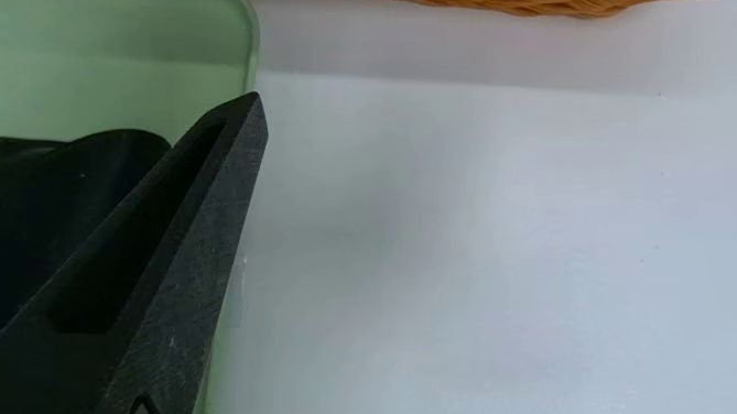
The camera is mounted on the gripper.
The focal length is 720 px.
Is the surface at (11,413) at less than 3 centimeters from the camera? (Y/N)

N

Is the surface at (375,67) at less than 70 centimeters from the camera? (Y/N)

Y

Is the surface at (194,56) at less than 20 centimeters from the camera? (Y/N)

N

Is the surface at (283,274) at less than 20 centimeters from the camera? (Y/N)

N

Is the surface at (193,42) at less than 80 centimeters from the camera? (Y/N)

Y

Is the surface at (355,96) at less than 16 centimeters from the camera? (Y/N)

N

